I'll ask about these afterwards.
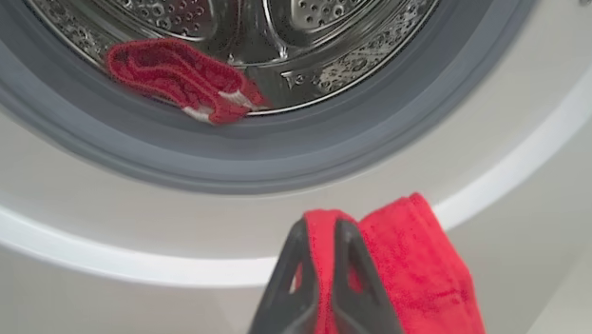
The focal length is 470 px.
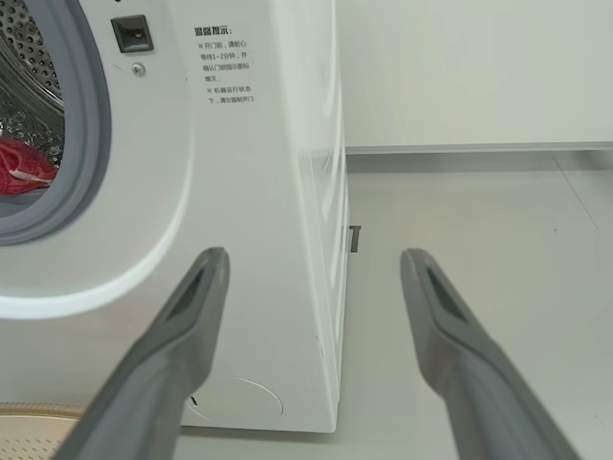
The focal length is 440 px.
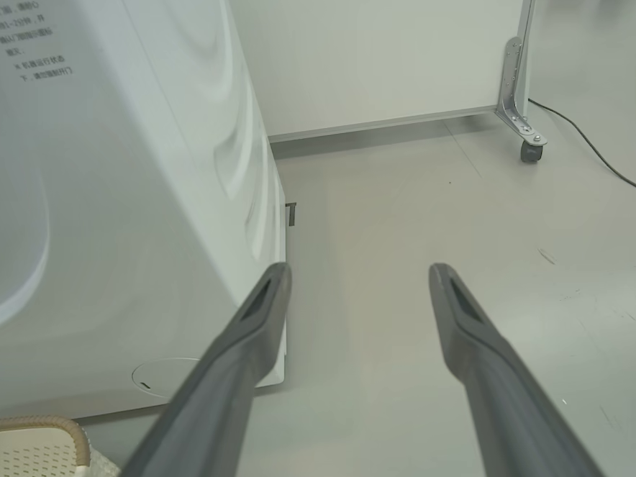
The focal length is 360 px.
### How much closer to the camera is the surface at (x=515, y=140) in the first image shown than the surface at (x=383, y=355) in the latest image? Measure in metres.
0.182 m

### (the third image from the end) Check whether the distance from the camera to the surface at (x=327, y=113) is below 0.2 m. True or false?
false

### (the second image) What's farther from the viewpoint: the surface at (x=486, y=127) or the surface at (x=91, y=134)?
the surface at (x=486, y=127)

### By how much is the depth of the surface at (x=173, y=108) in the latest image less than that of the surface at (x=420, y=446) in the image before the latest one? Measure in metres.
0.206 m

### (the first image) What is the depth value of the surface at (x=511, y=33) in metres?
0.247 m

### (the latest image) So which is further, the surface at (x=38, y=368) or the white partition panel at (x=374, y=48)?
the white partition panel at (x=374, y=48)

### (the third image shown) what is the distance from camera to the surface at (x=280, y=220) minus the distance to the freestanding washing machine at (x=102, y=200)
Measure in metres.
0.415 m

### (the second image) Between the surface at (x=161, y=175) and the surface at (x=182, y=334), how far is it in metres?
0.255 m

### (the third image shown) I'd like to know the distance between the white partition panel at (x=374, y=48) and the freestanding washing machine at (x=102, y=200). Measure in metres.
0.677 m

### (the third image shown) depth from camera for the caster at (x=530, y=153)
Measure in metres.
0.741 m

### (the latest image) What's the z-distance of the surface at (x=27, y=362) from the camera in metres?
0.349 m

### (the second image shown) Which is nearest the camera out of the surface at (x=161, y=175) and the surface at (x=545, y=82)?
the surface at (x=161, y=175)

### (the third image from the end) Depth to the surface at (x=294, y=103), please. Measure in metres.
0.311 m

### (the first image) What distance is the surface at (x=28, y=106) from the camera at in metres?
0.245 m

